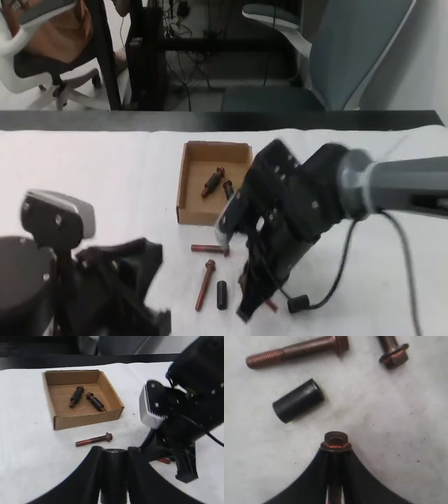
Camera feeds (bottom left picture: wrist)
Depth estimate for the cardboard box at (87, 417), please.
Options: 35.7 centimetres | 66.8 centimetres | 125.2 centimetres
35.7 centimetres
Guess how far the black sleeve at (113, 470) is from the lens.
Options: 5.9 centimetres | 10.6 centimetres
10.6 centimetres
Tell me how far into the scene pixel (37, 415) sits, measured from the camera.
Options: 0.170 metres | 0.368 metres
0.368 metres
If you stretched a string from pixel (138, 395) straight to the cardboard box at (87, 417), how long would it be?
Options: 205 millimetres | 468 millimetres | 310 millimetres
205 millimetres
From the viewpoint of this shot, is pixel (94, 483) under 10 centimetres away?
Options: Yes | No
Yes
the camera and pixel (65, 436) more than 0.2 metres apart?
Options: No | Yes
Yes
